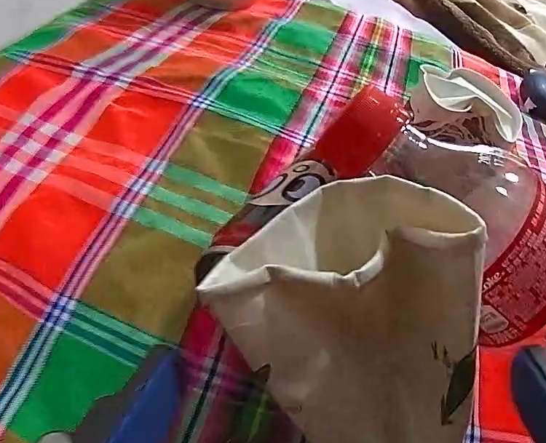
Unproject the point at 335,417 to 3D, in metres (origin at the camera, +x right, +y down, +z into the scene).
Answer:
(0.016, 0.055, 0.116)

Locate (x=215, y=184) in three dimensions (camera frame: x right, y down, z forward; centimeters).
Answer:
(-2.6, -1.7, 20.5)

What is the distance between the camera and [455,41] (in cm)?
57.4

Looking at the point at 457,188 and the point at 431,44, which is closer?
the point at 457,188

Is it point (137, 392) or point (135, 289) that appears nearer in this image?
point (137, 392)

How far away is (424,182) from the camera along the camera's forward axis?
127 mm

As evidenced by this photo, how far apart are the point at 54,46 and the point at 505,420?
13.16 inches

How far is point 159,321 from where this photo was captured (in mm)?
156

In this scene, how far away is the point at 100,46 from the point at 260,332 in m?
0.247

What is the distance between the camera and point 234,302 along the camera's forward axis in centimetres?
10.7

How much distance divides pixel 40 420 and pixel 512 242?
15.6 cm

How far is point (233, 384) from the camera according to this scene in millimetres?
145

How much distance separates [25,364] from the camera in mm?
133

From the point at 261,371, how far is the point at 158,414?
0.097 ft

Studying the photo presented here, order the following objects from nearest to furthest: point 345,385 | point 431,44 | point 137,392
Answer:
1. point 137,392
2. point 345,385
3. point 431,44

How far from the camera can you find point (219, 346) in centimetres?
15.4

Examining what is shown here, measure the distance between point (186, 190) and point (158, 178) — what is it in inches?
0.59

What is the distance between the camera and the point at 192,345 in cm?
15.2

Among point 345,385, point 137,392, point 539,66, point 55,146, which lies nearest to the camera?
point 137,392

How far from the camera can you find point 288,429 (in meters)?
0.136

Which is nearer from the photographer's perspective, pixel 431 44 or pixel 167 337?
pixel 167 337

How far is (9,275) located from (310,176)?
4.80 inches

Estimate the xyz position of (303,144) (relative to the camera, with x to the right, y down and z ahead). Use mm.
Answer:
(16, -41, 236)
